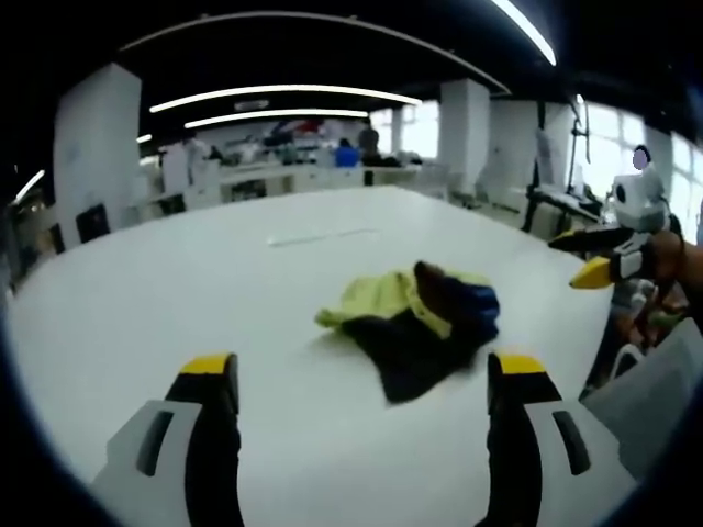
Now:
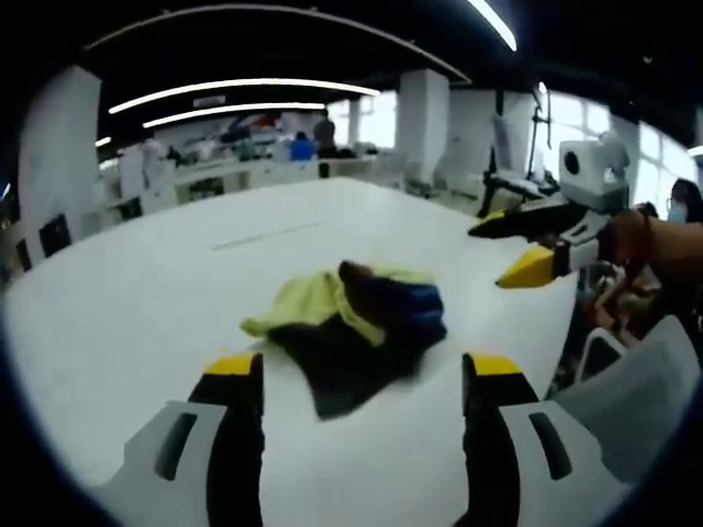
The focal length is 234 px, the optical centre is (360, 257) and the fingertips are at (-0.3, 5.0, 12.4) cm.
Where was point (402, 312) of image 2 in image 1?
[465, 309]
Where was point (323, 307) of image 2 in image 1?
[394, 303]
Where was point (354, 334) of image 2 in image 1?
[424, 327]
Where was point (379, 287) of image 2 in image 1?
[449, 285]
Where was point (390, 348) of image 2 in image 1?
[454, 341]
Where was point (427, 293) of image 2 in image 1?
[486, 294]
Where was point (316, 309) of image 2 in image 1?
[387, 304]
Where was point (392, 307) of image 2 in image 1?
[458, 305]
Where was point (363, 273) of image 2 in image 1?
[436, 273]
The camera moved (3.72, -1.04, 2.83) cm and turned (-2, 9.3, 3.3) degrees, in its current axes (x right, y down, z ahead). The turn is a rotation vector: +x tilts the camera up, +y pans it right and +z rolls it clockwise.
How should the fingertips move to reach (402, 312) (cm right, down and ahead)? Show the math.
Same point in image 1: (465, 309)
Lens distortion: too large to triangulate
Estimated depth: about 20.7 cm
Right of the camera: about 3.9 cm
Down from the camera: about 5.0 cm
Offset = (right, down, depth) - fingertips = (3.9, 5.0, 20.7) - (-0.3, 5.0, 12.4) = (4.2, 0.0, 8.3) cm
If I closed now, would that point be between the fingertips? no
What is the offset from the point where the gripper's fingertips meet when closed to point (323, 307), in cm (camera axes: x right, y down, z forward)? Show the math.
Same point in image 1: (394, 303)
Lens distortion: small
Without the rotation = (394, 303) rotated by (2, -9.3, -3.3) degrees = (358, 293)
Shift in x = 358 - 323 = 35 px
Pixels from centre = 358 - 360 = -2 px
Depth = (focal length * move right - pixels from centre * move ahead) / shift = (234 * 3.72 - (-2) * 2.83) / 35 = (870.48 - (-5.66)) / 35 = 876.14 / 35 = 25.0 cm
Right of the camera: about -4.0 cm
Down from the camera: about 5.5 cm
Offset = (right, down, depth) - fingertips = (-4.0, 5.5, 25.0) - (-0.3, 5.0, 12.4) = (-3.7, 0.5, 12.6) cm
If I closed now, would that point be between the fingertips? no
